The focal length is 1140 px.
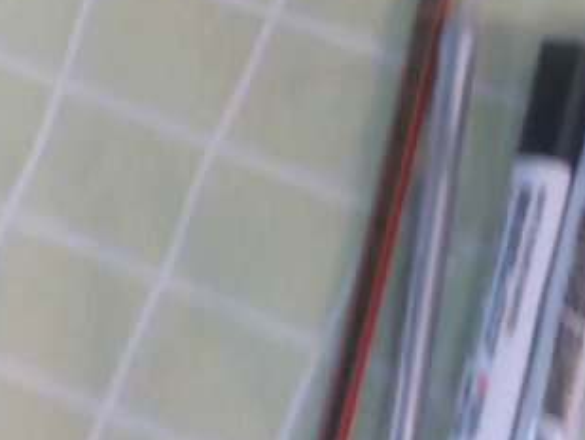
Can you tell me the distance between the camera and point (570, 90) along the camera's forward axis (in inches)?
10.77

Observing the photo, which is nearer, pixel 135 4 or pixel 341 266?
pixel 341 266

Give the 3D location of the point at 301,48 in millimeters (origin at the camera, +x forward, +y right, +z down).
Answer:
(307, 3, -45)

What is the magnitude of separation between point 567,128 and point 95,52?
0.131 metres

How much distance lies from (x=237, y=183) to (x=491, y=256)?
7.0cm

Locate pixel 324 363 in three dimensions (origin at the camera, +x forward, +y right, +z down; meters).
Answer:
(0.293, 0.008, 0.037)

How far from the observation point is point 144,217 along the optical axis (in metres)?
0.312

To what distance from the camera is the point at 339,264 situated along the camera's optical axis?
0.971ft

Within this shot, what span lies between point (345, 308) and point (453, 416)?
1.55 inches

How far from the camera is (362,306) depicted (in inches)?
11.38

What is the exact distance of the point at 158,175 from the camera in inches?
12.31

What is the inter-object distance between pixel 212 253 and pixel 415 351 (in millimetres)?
61

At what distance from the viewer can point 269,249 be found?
30.2 cm

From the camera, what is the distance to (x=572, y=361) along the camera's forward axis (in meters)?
0.265

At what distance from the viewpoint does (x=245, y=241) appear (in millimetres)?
304

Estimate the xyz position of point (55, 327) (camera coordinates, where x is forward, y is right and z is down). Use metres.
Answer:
(0.314, -0.064, 0.029)

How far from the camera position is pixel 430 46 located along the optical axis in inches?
11.49

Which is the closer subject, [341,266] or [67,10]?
[341,266]

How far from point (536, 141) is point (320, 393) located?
0.084 m

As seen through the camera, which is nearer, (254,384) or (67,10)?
(254,384)

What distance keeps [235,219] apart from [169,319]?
0.032m
